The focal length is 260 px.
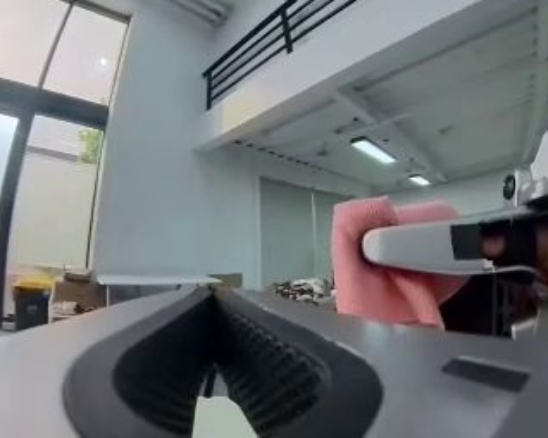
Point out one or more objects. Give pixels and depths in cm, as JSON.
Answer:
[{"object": "cloth", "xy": [357, 290], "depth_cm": 18.4}]

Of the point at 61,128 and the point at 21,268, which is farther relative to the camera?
the point at 61,128

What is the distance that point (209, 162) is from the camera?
137.40 inches

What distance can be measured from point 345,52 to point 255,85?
1036 mm

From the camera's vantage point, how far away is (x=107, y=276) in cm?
228.9

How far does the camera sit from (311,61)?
2.02 m

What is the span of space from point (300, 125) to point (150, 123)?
1.97 meters

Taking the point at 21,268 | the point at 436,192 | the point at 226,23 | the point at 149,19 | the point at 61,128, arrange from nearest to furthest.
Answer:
the point at 21,268 → the point at 61,128 → the point at 149,19 → the point at 226,23 → the point at 436,192

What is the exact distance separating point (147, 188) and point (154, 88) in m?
1.40

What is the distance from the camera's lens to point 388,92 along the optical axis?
2.60m

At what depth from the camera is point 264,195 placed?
4.36 m

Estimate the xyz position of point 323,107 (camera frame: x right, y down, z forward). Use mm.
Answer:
(602, -1242, 2843)

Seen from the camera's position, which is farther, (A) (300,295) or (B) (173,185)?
(A) (300,295)

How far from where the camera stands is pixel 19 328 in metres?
1.72

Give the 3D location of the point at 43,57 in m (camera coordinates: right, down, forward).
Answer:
(-2.792, -1.916, 1.994)

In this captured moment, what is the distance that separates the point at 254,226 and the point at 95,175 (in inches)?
93.64

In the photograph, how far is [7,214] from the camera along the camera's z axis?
6.068ft

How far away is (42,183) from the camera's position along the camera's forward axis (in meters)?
2.13
